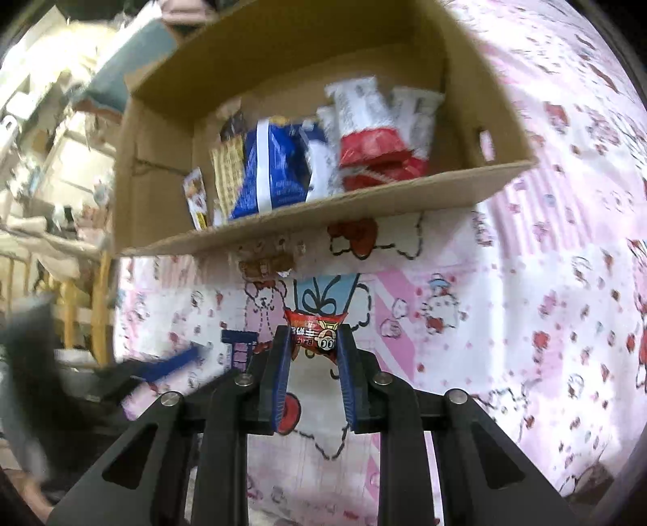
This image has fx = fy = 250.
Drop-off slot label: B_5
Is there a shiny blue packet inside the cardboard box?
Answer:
Yes, there is a shiny blue packet in the box.
Camera distance of the point at (326, 412) in centimeters?
Answer:
15.8 centimetres
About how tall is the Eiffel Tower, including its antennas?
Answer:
The Eiffel Tower is about 330 metres tall.
What distance separates the point at (218, 308) from the camera in centimeters?
Answer:
21.7 centimetres
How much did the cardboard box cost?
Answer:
Can't tell from the photo
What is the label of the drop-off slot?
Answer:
B_5
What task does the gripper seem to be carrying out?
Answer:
Picking up a snack packet
Depth reading at the small red snack packet located at (314, 333) in centimeters?
Answer:
12.2 centimetres
Tell me which of the point at (149, 222) and the point at (291, 478) is more distant from the lens.
Answer:
The point at (149, 222)
